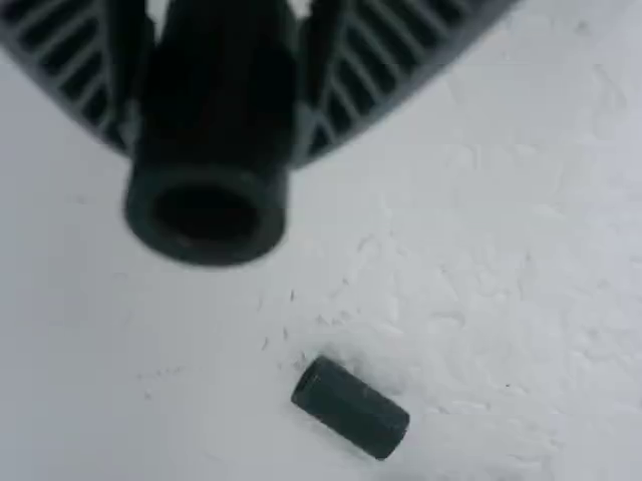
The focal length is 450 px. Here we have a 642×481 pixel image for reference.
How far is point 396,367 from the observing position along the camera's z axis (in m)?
0.252

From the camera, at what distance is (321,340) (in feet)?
0.844

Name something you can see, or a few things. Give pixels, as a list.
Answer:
- black sleeve (206, 205)

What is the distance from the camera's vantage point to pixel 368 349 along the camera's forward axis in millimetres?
255

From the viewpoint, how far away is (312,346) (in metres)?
0.257
